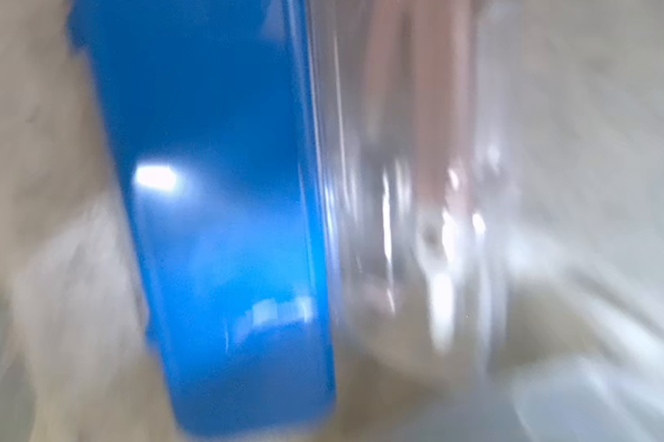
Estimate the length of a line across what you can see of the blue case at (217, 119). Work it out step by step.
Real size ≈ 5.1 cm
Endpoints: (107, 133), (311, 108)
Size in the image = sqrt((311 - 107)^2 + (133 - 108)^2) = 206 px
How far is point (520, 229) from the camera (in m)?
0.140
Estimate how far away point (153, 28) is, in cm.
12.7
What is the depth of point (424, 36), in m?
0.136
